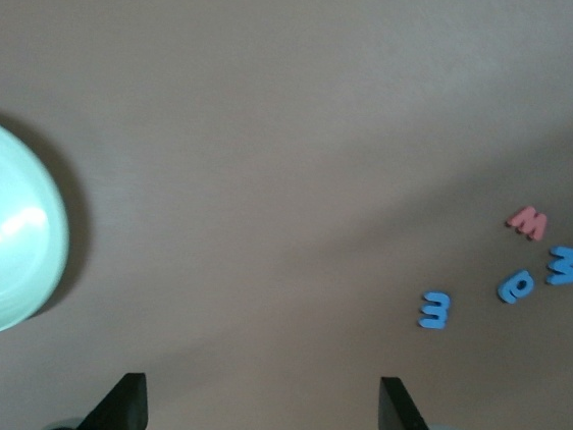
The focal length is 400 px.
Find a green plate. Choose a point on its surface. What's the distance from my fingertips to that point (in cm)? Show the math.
Where the fingertips would meet: pixel (263, 396), depth ~ 16.4 cm
Green plate: pixel (12, 212), depth ~ 34.9 cm
Forward = object depth - fingertip depth = 34.9 - 16.4 = 18.5 cm
Right of the fingertips ~ -23.5 cm
Down from the fingertips ~ -9.3 cm
Distance = sqrt(forward**2 + right**2 + down**2) = sqrt(18.5**2 + (-23.5)**2 + (-9.3)**2) = 31.3 cm
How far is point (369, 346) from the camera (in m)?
0.401
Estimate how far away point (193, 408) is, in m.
0.401
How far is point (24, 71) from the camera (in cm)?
33.4
